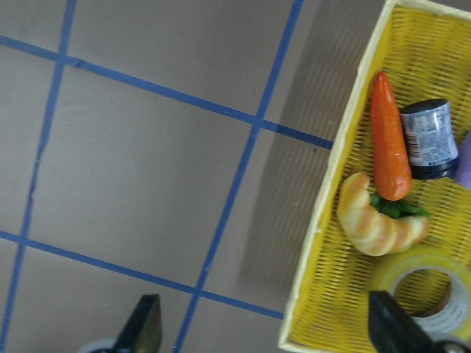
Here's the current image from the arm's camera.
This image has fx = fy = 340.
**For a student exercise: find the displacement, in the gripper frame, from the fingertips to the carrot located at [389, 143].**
6.0 in right, 2.7 in up, 8.7 in forward

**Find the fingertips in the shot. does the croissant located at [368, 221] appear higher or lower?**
higher

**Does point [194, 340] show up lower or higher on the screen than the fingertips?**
lower

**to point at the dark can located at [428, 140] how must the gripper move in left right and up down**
7.5 in right, 2.9 in up

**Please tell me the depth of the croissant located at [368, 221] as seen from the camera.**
approx. 15.2 in

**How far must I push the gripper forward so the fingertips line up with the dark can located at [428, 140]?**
approx. 8.3 in

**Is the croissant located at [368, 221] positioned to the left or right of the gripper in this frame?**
right

